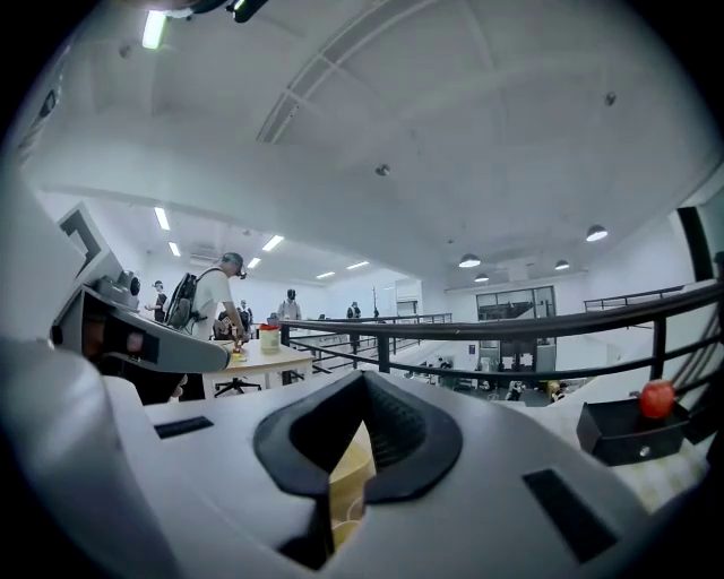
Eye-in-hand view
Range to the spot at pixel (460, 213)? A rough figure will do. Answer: 349 cm
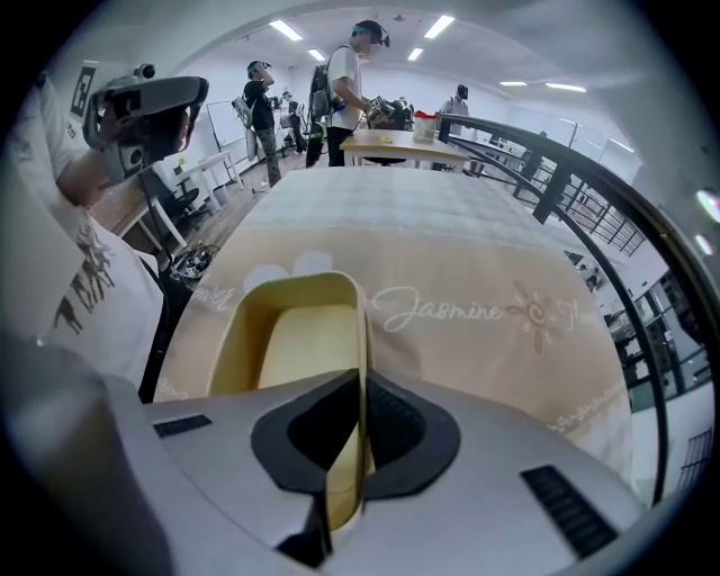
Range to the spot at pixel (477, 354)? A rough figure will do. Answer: 16 cm
